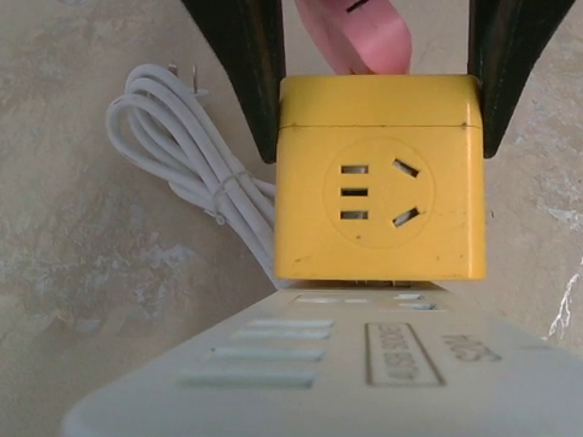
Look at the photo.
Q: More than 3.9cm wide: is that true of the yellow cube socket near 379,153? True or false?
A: true
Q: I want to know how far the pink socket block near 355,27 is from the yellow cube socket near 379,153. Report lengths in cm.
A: Looks like 3.7cm.
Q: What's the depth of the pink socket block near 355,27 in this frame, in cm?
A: 13.4cm.
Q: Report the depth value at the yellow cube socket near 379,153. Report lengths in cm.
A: Its depth is about 13.1cm.
